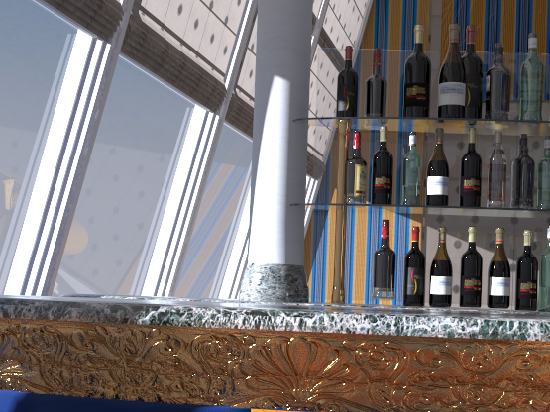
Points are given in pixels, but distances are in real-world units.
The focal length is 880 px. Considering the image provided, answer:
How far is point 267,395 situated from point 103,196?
2584cm

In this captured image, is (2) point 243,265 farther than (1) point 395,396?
Yes

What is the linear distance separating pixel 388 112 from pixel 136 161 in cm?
2511

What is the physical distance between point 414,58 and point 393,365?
151 centimetres

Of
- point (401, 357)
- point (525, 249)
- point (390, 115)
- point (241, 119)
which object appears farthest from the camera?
point (241, 119)

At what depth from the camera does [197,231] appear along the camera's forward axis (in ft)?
93.7

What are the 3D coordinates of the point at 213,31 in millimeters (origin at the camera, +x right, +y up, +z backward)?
(-341, 970, -4993)

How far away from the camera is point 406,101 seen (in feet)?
8.79

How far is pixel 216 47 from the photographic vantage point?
5.09 metres

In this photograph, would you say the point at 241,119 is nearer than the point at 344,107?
No

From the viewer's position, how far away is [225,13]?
5092mm

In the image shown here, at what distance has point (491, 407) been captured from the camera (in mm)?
1376

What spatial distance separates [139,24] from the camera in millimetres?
4054

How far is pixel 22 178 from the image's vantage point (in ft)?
83.1

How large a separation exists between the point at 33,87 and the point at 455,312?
25407 millimetres

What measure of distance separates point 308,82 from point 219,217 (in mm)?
26247

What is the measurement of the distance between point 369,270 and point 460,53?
2.45ft

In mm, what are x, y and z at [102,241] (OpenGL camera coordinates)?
(-5191, -1072, -26666)

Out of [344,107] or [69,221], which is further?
[69,221]

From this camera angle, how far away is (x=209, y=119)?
5.36 metres

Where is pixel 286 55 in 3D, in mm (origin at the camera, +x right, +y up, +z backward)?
(38, 467, -2785)

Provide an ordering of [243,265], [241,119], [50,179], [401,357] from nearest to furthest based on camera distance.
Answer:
[401,357] < [50,179] < [241,119] < [243,265]

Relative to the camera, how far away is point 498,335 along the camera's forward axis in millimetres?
1322
